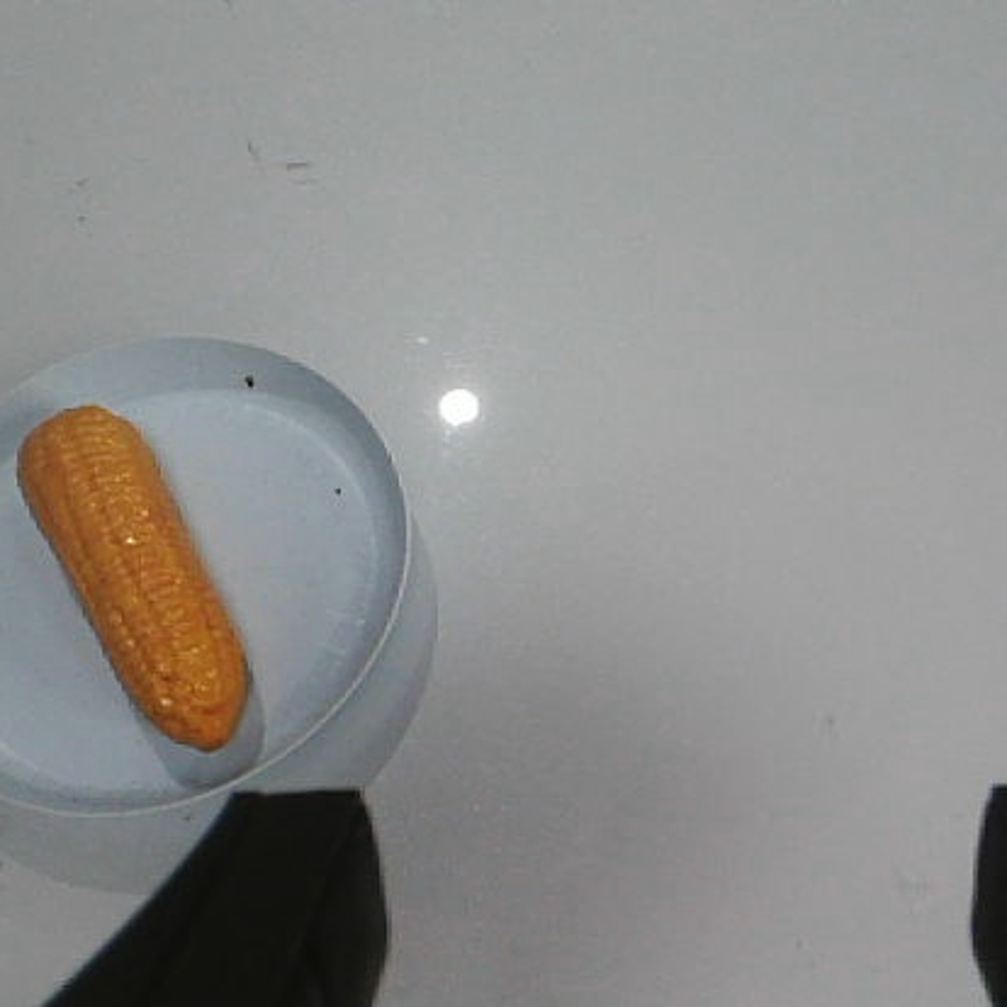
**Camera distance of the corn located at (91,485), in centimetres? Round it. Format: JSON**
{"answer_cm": 41}

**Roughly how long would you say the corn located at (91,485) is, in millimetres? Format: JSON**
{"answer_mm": 131}

